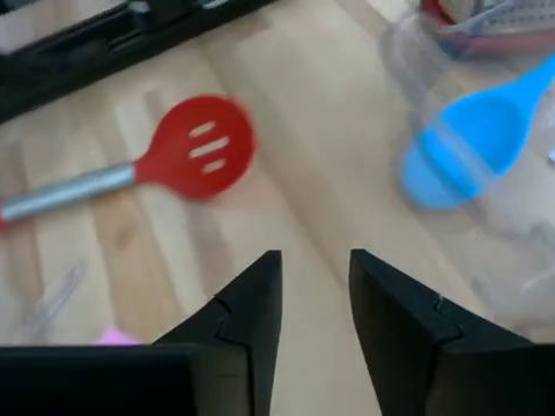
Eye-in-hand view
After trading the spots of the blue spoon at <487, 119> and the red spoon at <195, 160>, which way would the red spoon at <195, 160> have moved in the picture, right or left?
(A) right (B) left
A

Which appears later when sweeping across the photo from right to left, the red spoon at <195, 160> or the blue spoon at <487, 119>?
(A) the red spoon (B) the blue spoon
A

